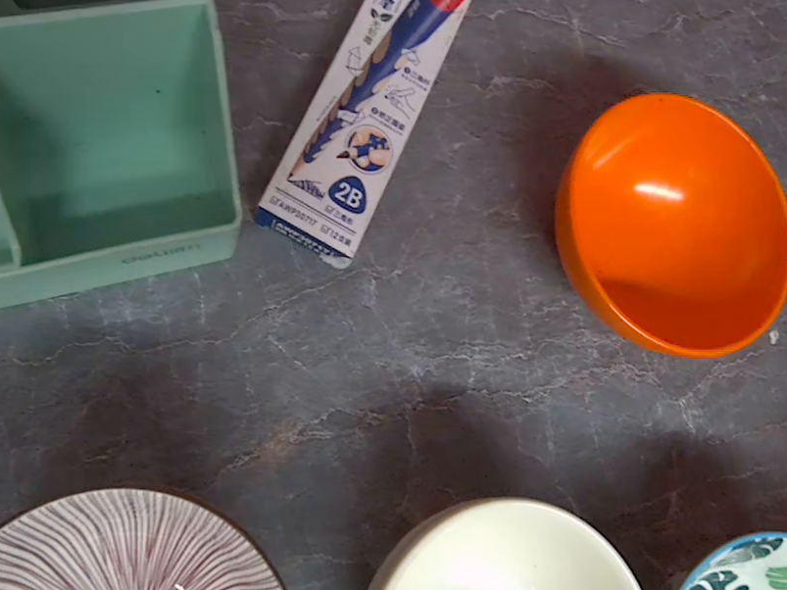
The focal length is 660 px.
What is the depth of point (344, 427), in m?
0.295
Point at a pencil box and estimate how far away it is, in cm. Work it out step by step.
Position in the image: (379, 73)
Endpoints: (333, 60), (425, 103)
Apparent size = √((425 - 333)² + (103 - 60)²) = 102 px
Physical size ≈ 4.7 cm
Distance from the camera = focal length · physical size / apparent size = 660 · 4.7 / 102 = 30.4 cm
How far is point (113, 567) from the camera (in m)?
0.233
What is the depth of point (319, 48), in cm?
32.9
